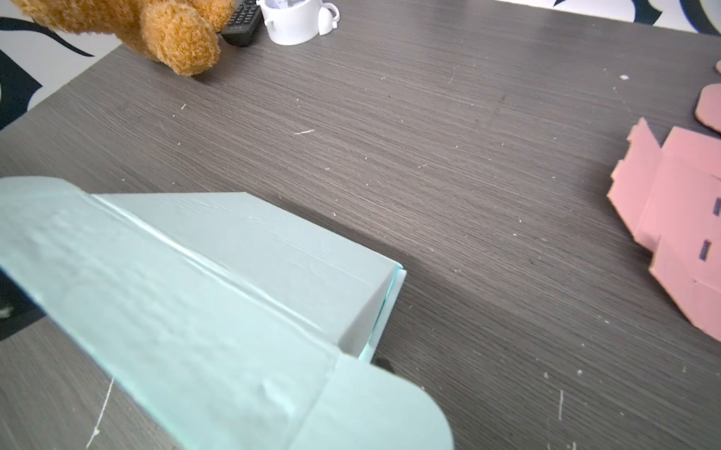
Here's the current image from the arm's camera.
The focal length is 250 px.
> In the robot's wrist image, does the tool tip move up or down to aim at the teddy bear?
up
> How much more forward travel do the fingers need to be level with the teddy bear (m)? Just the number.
0.299
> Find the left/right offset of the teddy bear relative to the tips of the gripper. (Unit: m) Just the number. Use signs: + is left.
0.199
